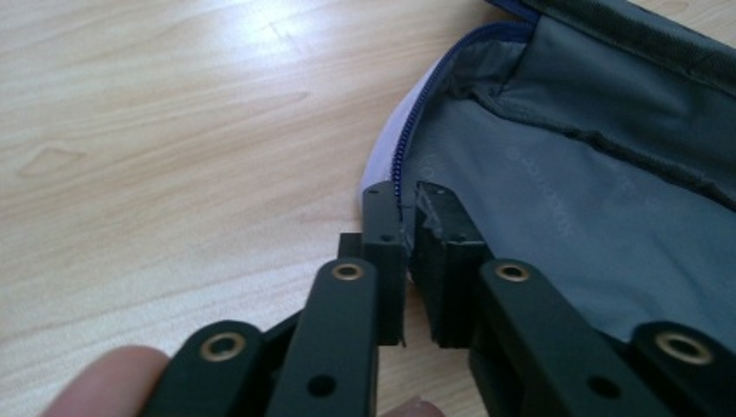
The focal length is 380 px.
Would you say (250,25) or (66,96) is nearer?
(66,96)

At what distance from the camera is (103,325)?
0.384 feet

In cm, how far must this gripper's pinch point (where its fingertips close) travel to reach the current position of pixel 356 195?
4.2

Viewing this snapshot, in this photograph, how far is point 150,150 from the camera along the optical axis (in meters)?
0.147

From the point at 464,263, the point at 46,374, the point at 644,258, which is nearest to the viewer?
the point at 464,263

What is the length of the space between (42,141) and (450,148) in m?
0.162

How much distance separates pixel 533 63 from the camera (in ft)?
0.565

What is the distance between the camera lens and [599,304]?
12.8 cm

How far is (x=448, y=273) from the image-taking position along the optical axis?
0.079 meters

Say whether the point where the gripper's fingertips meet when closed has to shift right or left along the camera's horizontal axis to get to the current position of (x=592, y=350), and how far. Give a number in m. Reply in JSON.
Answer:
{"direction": "right", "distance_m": 0.022}

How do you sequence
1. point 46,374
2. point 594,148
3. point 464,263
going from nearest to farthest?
point 464,263, point 46,374, point 594,148

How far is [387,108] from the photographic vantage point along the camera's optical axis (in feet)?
0.569

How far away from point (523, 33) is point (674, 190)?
10.0 cm

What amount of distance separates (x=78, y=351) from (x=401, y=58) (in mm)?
176

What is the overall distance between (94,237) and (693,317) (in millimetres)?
210

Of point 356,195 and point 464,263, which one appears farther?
point 356,195

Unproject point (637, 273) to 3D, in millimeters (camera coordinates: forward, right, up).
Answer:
(141, 102, -24)

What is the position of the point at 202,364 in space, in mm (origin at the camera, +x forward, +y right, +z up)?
(56, -25, -23)

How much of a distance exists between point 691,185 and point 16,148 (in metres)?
0.283

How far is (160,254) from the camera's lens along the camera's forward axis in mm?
129

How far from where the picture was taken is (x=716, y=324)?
0.427ft

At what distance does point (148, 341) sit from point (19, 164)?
0.280 ft

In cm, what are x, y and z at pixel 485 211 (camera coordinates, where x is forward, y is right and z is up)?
(15.0, 4.7, -0.1)

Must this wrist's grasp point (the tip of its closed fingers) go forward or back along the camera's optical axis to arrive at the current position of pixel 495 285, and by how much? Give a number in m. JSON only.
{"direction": "back", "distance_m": 0.042}

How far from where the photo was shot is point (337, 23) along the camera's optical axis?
0.640ft

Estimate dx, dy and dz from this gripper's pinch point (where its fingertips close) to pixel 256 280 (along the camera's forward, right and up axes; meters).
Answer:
(0.018, -0.049, -0.023)
